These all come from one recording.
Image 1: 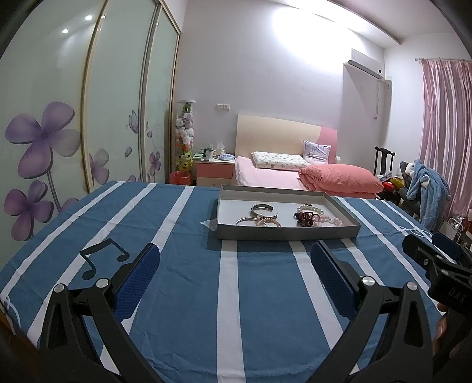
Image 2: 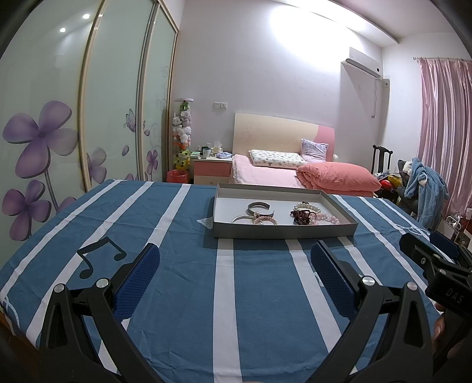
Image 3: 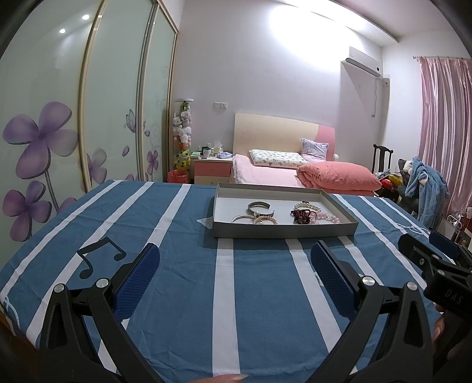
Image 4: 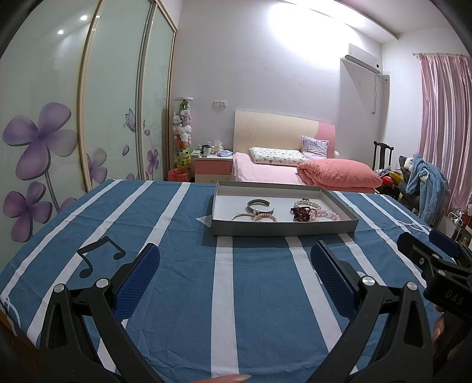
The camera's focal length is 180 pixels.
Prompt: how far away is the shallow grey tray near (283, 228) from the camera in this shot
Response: 0.33 metres, roughly.

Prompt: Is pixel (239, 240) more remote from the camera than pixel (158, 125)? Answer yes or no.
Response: No

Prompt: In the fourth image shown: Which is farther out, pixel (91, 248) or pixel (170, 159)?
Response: Pixel (170, 159) is deeper.

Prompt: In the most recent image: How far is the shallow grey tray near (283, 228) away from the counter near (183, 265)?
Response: My estimate is 0.19 metres.

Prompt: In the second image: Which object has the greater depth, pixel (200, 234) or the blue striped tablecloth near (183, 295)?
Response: I think pixel (200, 234).

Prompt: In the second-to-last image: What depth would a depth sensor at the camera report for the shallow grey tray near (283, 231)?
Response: The camera is 0.33 metres from the shallow grey tray near (283, 231).

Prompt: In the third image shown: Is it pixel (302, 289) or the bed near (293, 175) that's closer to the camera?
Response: Closer: pixel (302, 289)

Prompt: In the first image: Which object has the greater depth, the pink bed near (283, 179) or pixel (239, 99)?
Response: Pixel (239, 99) is farther.

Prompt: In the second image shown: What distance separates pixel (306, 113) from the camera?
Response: About 2.23 metres from the camera.

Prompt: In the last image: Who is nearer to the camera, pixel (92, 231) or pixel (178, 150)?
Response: Pretty sure it's pixel (92, 231).

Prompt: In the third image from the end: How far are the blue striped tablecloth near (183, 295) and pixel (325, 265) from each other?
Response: Approximately 0.19 metres.

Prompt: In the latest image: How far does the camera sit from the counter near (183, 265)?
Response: Roughly 0.25 metres.

